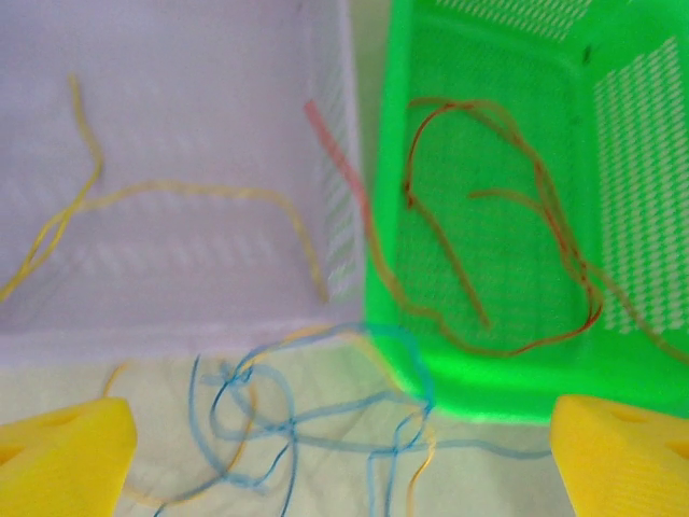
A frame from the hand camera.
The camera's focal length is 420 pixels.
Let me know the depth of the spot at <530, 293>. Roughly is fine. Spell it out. fourteen inches
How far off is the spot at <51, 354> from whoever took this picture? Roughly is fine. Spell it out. eight inches
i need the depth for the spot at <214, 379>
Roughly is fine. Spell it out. eleven inches
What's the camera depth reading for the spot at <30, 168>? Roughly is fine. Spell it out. eleven inches
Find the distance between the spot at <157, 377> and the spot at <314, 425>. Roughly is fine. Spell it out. four inches
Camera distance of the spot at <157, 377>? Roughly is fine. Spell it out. eleven inches
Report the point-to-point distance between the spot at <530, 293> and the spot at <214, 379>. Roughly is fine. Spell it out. ten inches
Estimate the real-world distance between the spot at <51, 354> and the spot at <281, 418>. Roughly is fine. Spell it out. six inches
